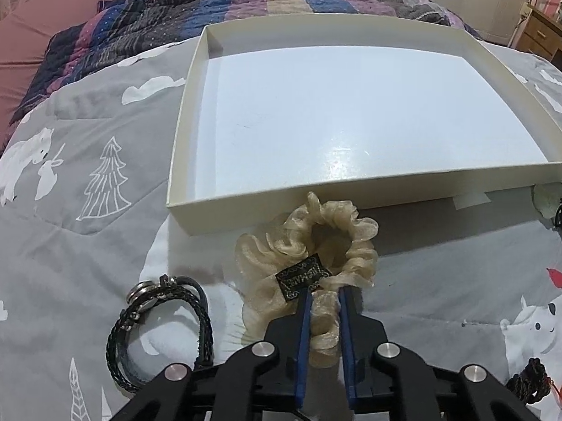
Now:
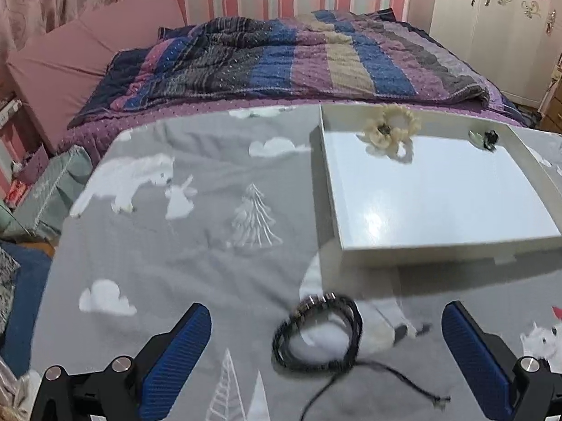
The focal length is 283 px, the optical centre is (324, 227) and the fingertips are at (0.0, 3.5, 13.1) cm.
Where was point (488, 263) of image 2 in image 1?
[446, 207]
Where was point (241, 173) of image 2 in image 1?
[106, 128]
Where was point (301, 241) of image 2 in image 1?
[152, 200]
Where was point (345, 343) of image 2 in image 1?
[193, 349]
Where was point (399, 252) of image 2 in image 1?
[263, 200]
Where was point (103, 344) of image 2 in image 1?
out of view
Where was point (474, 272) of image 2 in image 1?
[427, 221]
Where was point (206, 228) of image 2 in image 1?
[62, 203]
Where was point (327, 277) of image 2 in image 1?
[175, 249]
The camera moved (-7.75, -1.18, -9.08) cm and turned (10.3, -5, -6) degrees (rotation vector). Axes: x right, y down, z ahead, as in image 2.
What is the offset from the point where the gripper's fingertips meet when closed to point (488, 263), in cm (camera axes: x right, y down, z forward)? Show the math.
Match in image 1: (446, 207)
Lens distortion: too large to triangulate
Depth ~ 25.6 cm
Right of the camera ~ 16.9 cm
Down from the camera ~ 3.7 cm
Offset = (right, down, depth) - fingertips = (16.9, 3.7, 25.6) - (0.0, 3.5, 13.1) = (16.9, 0.2, 12.5) cm
Between the fingers? no
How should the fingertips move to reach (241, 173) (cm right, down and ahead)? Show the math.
Match in image 1: (106, 128)
Lens distortion: too large to triangulate
Depth ~ 31.1 cm
Right of the camera ~ -9.5 cm
Down from the camera ~ -6.1 cm
Offset = (right, down, depth) - fingertips = (-9.5, -6.1, 31.1) - (0.0, 3.5, 13.1) = (-9.5, -9.6, 18.0) cm
Between the fingers? no
